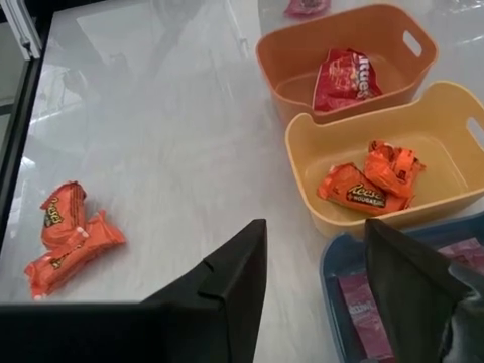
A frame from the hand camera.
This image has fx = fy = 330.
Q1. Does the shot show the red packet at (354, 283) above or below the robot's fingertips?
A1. Below.

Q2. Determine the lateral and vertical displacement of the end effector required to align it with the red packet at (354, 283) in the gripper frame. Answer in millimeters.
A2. 37 millimeters to the right and 100 millimeters down.

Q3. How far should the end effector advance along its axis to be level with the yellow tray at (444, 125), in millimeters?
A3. 192 millimeters.

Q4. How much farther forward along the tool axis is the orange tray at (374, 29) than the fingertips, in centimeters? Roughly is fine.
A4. 28 centimeters.

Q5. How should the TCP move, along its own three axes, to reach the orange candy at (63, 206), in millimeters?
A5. 201 millimeters to the left, 60 millimeters down and 153 millimeters forward.

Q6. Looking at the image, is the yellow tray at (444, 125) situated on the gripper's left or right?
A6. Right.

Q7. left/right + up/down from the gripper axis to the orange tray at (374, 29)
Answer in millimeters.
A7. 79 millimeters to the right and 84 millimeters up.

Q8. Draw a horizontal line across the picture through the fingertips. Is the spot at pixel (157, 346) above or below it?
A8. Below.

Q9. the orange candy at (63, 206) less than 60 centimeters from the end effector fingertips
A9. Yes.

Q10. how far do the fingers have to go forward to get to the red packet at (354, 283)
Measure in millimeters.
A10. 104 millimeters.

